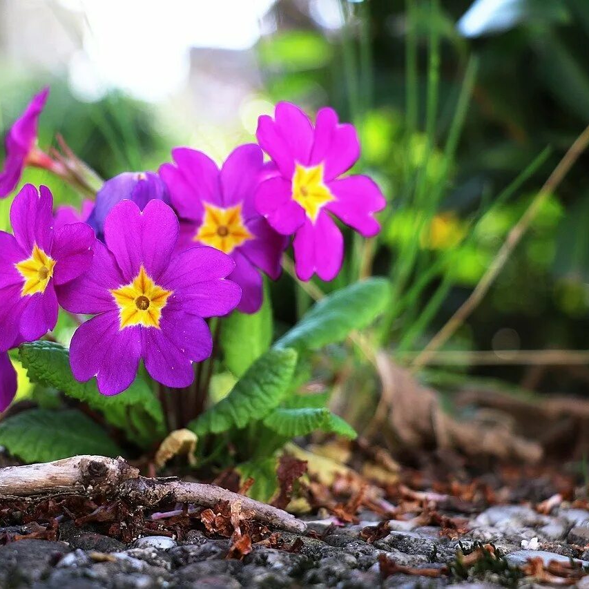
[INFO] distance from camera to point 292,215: 22cm
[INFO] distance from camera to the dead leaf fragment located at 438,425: 30cm
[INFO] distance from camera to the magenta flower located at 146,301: 21cm
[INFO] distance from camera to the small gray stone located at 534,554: 21cm
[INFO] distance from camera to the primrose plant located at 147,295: 21cm
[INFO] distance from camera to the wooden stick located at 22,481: 20cm
